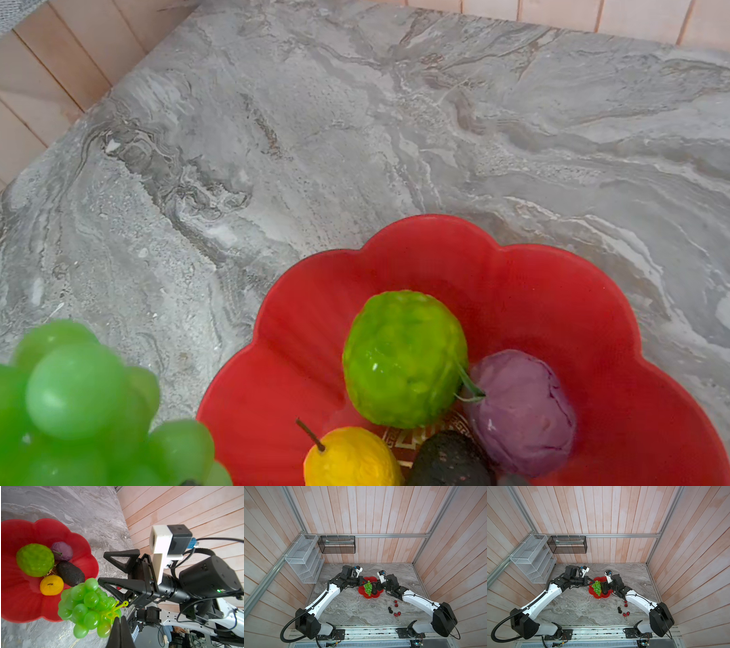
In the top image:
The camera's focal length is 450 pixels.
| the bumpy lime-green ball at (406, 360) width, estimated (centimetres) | 6.8 |
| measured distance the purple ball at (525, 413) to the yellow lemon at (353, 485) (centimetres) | 8.9 |
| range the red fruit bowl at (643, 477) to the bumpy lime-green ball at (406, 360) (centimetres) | 11.9 |
